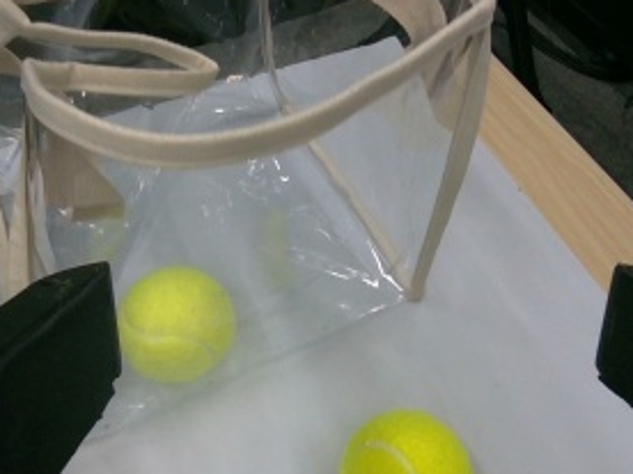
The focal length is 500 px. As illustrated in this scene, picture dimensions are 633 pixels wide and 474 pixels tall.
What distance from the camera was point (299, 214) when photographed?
1.229ft

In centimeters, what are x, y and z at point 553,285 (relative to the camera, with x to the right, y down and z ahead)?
(16.8, 3.4, 35.2)

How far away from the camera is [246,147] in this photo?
13.5 cm

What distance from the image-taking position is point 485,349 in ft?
1.064

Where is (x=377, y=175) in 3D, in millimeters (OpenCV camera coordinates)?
(48, -49, 395)

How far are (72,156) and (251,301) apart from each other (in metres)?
0.158

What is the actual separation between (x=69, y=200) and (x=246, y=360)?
0.150 metres

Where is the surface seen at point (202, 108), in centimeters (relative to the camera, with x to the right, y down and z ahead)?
(-9.6, -10.8, 42.4)

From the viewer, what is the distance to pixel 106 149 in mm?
136

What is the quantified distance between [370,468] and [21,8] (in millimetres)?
259

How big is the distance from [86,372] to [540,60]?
1.653 m

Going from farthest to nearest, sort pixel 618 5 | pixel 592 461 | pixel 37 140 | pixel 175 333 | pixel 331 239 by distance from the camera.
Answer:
pixel 618 5 → pixel 331 239 → pixel 592 461 → pixel 175 333 → pixel 37 140

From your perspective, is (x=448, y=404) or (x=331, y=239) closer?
(x=448, y=404)

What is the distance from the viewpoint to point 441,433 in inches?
9.46

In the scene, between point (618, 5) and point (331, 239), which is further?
point (618, 5)

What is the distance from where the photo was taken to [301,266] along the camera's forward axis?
1.150ft

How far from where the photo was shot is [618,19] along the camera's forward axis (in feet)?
4.509

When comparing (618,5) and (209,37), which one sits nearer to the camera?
(209,37)

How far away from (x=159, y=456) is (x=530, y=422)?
22.2cm

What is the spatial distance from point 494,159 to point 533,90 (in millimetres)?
1107

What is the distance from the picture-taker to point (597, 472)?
0.939 feet

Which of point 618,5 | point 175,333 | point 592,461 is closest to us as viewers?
point 175,333

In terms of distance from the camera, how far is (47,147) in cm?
19.9
